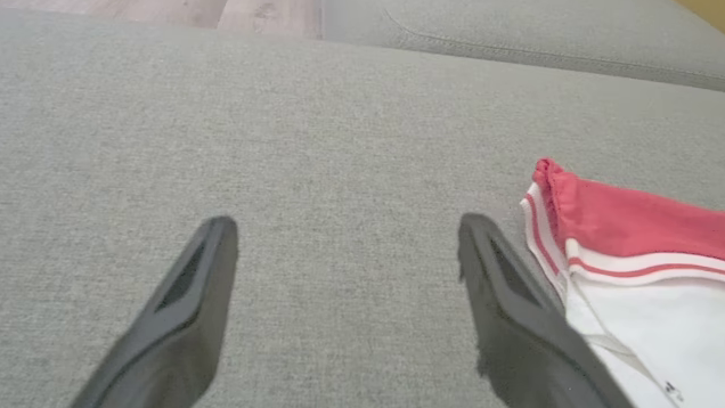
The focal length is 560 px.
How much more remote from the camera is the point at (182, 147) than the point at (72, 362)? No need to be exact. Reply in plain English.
Measured from the camera, the point at (182, 147) sits behind the point at (72, 362) by 98 mm.
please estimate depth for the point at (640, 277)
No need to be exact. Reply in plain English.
The image puts the point at (640, 277) at a depth of 237 mm.
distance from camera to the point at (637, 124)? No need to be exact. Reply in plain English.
Relative to the camera, the point at (637, 124) sits at a depth of 390 mm.
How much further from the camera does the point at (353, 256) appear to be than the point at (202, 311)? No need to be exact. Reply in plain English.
The distance from the camera to the point at (353, 256) exceeds that to the point at (202, 311) by 161 mm.
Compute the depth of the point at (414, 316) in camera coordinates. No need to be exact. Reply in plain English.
The estimated depth of the point at (414, 316) from the camera is 223 mm.
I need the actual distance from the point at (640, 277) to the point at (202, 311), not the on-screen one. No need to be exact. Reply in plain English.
The straight-line distance between the point at (640, 277) and the point at (202, 311) is 210 mm.
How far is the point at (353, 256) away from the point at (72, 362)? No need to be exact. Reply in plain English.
Straight-line distance, the point at (353, 256) to the point at (72, 362): 114 mm.
